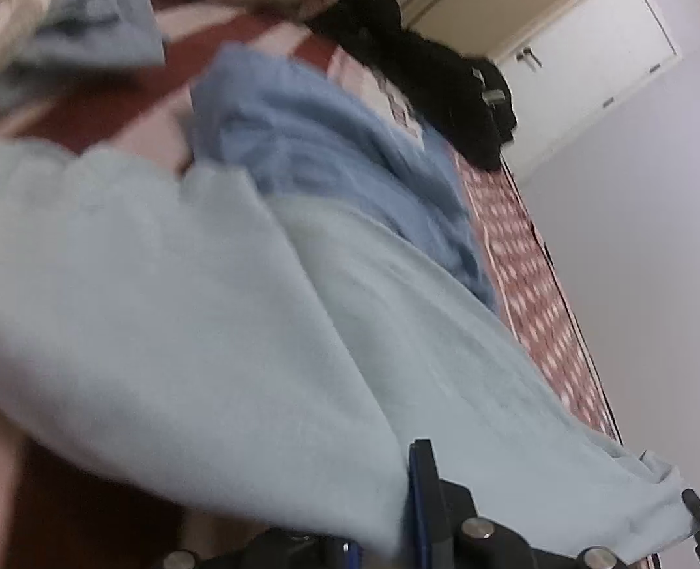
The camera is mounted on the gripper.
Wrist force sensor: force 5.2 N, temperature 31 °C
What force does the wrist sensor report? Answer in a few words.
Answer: 5.2 N
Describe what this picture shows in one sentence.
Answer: A gripper holds a pale grey-green cloth above a red and pale striped surface, with blue and black fabric items behind it and a white door in the background.
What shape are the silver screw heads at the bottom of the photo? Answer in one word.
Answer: Round
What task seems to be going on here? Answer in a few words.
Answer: Picking up or sorting clothes
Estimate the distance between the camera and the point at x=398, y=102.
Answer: 0.765 m
